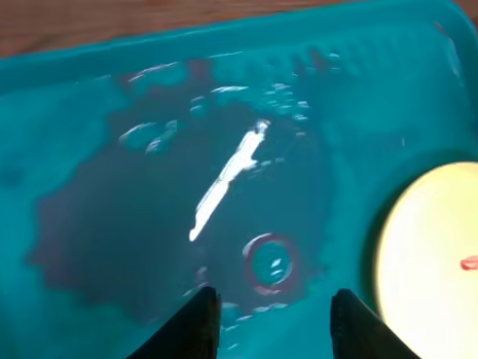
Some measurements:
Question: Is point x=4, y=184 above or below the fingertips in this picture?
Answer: Above.

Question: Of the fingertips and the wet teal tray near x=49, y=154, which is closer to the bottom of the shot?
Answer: The fingertips.

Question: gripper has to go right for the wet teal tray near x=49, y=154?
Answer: No.

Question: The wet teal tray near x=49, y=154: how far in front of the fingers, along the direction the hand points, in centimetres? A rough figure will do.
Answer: 12 cm.

